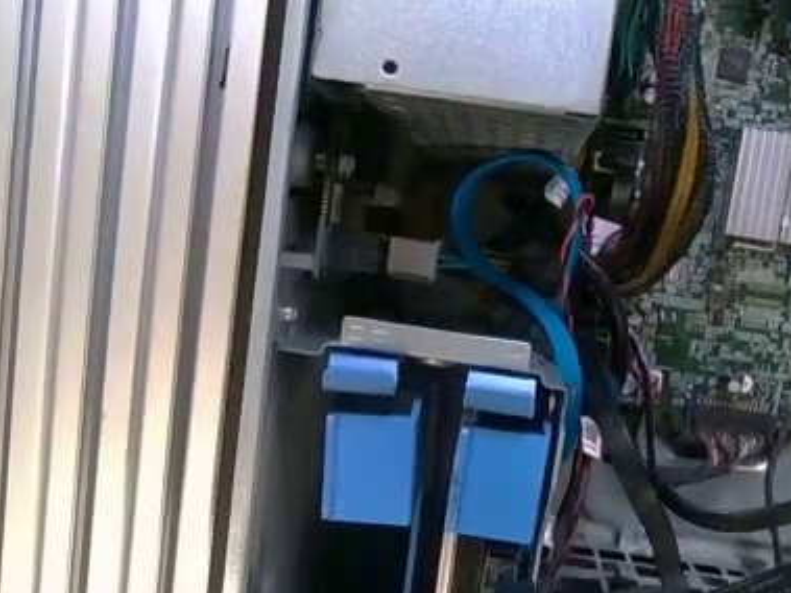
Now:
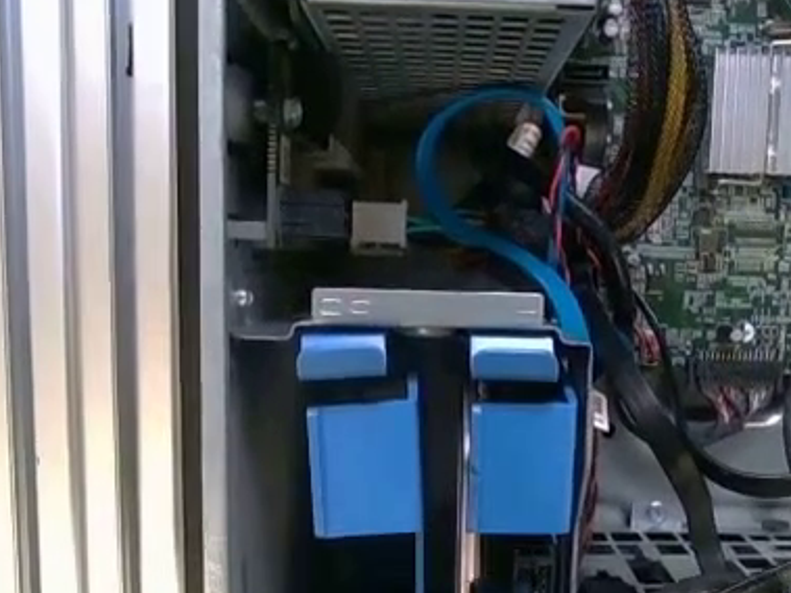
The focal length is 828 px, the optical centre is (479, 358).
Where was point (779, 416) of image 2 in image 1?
[765, 464]
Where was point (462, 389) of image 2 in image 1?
[460, 411]
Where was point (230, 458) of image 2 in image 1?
[260, 446]
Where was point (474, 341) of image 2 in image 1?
[470, 375]
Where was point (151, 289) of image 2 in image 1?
[218, 279]
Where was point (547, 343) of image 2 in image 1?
[531, 384]
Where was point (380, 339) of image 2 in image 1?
[393, 364]
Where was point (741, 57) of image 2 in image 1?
[768, 133]
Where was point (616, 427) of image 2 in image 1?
[616, 454]
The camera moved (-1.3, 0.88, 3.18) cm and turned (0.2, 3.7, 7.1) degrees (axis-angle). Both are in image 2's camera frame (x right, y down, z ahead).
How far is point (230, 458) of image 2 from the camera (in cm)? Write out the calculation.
In image 1: (260, 446)
Lens distortion: small
Without the rotation = (260, 446) rotated by (-0.2, -3.7, -7.1) degrees = (215, 481)
Shift in y = 481 - 458 = 23 px
Pixels from centre = 481 - 358 = 123 px
Depth = (focal length · move down - pixels from centre · move ahead) / shift = (828 · 0.88 - 123 · 3.18) / 23 = (728.64 - 391.14) / 23 = 337.5 / 23 = 14.7 cm
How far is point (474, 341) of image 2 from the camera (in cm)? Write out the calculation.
In image 1: (470, 375)
Lens distortion: small
Without the rotation = (470, 375) rotated by (-0.2, -3.7, -7.1) degrees = (419, 382)
Shift in x = 419 - 474 = -55 px
Pixels from centre = 419 - 479 = -60 px
Depth = (focal length · move right - pixels from centre · move ahead) / shift = (828 · (-1.3) - (-60) · 3.18) / (-55) = (-1076.4 - (-190.8)) / (-55) = -885.6 / (-55) = 16.1 cm
